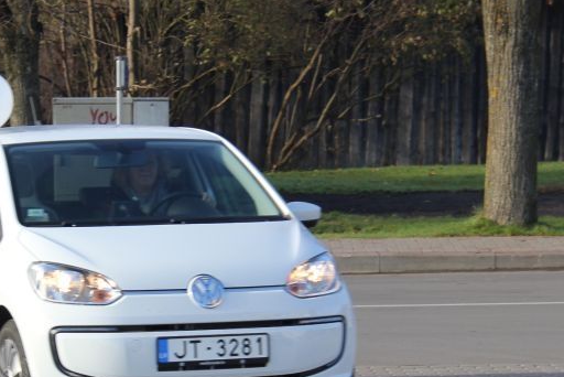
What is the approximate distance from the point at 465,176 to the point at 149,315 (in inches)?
869

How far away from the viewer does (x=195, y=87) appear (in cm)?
3163

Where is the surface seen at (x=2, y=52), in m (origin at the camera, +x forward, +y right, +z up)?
(21.26, -3.86, 1.88)

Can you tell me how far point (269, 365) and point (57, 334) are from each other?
1022 millimetres

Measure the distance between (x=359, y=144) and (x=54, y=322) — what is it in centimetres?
2623

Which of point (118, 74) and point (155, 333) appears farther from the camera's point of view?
point (118, 74)

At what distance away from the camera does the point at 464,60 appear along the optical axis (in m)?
33.1

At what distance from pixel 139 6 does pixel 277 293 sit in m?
21.4

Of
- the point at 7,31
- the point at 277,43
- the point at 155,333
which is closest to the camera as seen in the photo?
the point at 155,333

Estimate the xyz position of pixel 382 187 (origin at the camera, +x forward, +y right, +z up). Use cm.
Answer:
(2647, 172, 1)

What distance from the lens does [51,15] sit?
93.1 feet

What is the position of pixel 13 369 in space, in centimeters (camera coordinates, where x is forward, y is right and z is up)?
(759, -133, -90)

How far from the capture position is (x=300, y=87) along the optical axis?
32.5m

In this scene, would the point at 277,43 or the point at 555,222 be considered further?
the point at 277,43

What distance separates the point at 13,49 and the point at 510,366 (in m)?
12.0

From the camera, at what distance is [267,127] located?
107 feet

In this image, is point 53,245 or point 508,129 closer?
point 53,245

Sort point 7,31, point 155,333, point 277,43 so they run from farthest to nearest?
point 277,43 → point 7,31 → point 155,333

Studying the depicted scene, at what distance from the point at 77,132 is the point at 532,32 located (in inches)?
469

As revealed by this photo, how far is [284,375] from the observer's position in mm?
7432

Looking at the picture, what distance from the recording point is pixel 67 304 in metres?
7.25

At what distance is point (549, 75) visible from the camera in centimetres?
3398

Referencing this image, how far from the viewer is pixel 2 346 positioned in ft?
25.1
